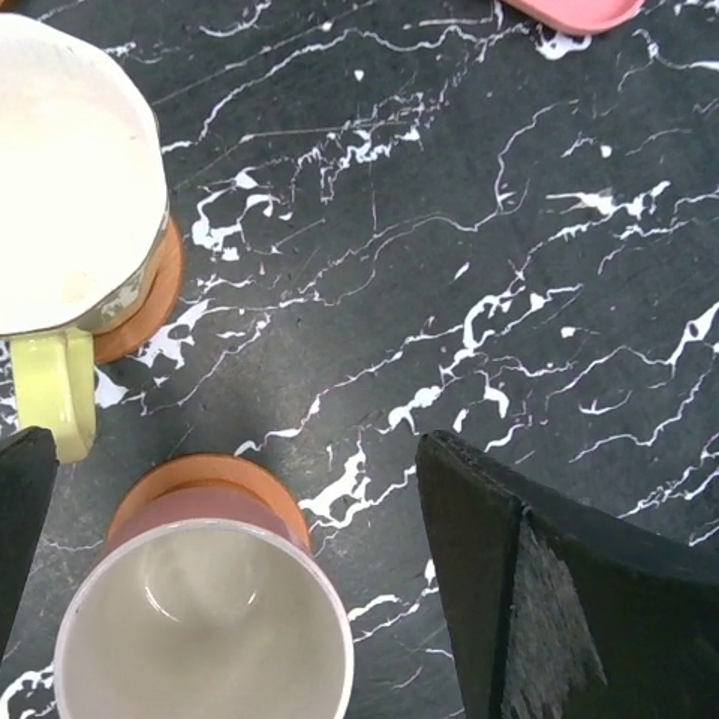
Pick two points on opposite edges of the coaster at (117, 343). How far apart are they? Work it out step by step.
True size ≈ 5.8 cm
Edge pixels: (109, 361), (182, 246)
Size in the image = sqrt((182 - 109)^2 + (361 - 246)^2) = 136 px
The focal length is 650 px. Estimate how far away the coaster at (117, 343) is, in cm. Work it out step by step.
Depth = focal length * true size / size in the image = 650 * 5.8 / 136 = 27.7 cm
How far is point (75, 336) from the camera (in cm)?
19.1
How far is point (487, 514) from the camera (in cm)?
10.5
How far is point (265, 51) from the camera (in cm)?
29.4
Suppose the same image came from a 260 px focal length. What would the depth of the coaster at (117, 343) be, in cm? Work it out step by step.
Depth = focal length * true size / size in the image = 260 * 5.8 / 136 = 11.1 cm
